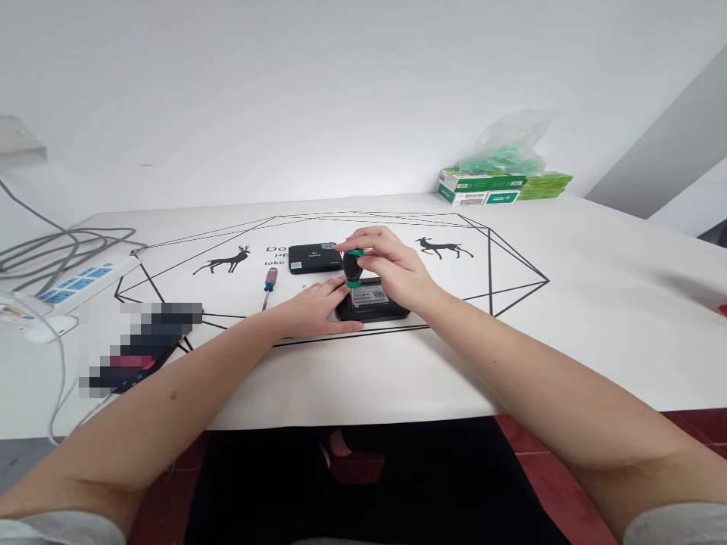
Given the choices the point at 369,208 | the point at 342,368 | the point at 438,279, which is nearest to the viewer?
the point at 342,368

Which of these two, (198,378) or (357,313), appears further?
(357,313)

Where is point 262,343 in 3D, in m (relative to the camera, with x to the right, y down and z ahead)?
(-0.125, 0.115, 0.279)

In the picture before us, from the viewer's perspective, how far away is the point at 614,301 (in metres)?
0.420

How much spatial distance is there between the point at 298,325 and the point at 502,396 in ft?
0.786

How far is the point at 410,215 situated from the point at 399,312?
0.434m

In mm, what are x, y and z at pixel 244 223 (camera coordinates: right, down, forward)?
(-350, -190, 650)

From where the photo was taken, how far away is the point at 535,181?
772 mm

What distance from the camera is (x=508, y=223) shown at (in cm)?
67.4

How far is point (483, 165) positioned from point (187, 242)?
0.861 meters

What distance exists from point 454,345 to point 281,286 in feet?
0.993

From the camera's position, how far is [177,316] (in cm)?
34.9

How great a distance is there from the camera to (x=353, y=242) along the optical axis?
259 mm

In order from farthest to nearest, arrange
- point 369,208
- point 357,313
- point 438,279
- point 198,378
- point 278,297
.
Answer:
point 369,208, point 438,279, point 278,297, point 357,313, point 198,378

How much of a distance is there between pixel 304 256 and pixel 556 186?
2.639ft

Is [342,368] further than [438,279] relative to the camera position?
No

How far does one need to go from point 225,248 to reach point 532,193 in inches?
35.38

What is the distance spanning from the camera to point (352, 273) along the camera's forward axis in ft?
0.988

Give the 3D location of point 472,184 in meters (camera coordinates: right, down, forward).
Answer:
(0.298, -0.328, 0.729)

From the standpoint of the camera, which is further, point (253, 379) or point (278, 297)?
point (278, 297)

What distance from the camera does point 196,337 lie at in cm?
32.7

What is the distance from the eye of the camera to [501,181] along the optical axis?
740 mm

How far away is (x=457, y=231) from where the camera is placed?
2.082 feet
